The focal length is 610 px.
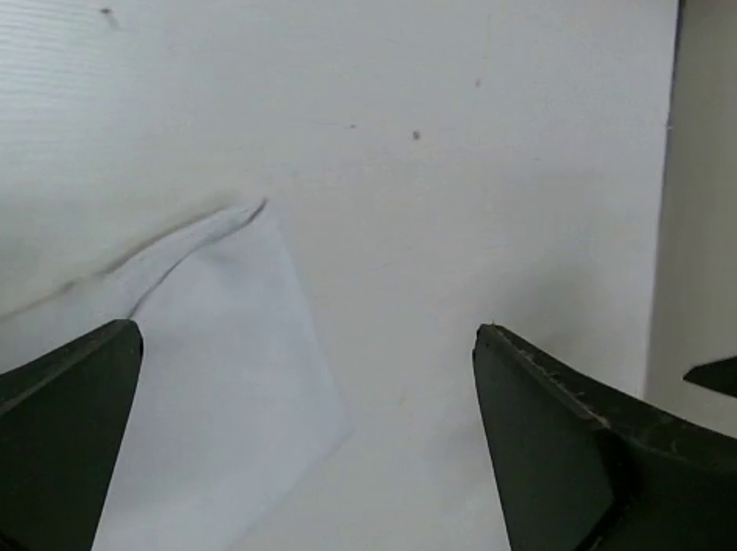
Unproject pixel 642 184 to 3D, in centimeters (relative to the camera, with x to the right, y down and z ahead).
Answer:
(27.4, -9.2, 62.9)

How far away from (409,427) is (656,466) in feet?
1.262

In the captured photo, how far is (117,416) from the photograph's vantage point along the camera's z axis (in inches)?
5.19

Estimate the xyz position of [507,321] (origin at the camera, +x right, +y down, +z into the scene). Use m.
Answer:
(0.112, 0.037, 0.506)

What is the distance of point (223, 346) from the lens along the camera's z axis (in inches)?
12.87

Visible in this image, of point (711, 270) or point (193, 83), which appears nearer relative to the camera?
point (193, 83)

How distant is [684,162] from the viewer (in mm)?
734

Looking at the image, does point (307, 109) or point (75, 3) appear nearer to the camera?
point (75, 3)

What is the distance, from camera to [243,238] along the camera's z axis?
1.087ft

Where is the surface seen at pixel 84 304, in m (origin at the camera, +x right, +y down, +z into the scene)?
(-0.134, 0.014, 0.279)

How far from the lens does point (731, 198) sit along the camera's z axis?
0.702 m

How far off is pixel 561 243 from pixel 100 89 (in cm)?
40.3

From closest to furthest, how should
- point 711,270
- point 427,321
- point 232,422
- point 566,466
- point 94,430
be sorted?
1. point 566,466
2. point 94,430
3. point 232,422
4. point 427,321
5. point 711,270

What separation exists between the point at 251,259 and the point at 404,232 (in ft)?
0.391

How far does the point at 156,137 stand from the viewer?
291mm

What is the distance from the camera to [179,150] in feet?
0.985

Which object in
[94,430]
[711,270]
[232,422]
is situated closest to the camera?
[94,430]

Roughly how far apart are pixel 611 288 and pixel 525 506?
545mm

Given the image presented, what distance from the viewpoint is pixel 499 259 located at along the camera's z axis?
487mm

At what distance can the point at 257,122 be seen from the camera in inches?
12.89

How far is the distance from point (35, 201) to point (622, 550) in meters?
0.262

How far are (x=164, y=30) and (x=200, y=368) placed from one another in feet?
0.559
